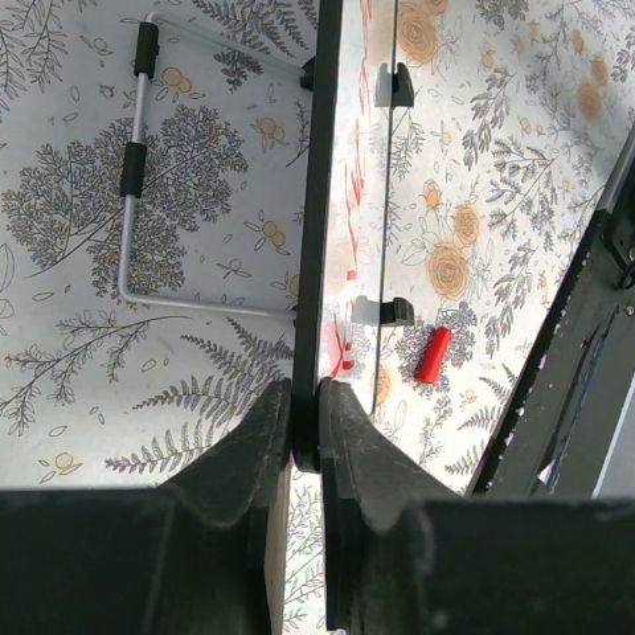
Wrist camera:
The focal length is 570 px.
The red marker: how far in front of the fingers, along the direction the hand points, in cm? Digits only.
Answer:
16
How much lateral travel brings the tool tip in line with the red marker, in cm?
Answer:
8 right
